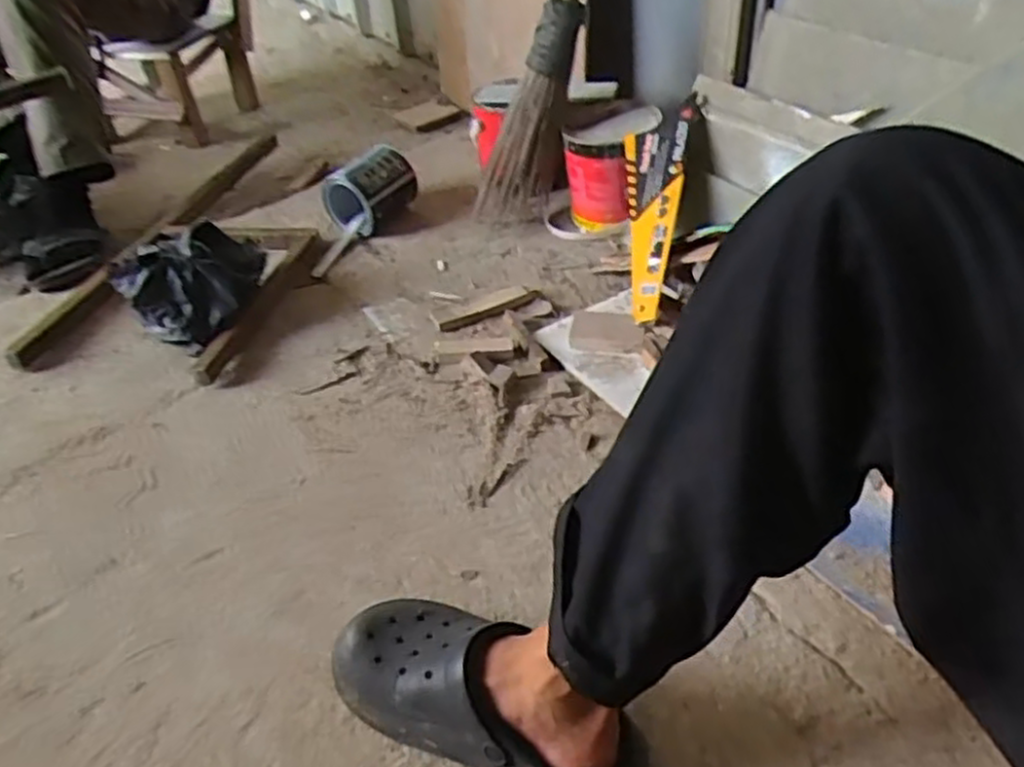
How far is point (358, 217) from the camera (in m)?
1.241
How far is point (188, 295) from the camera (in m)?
1.056
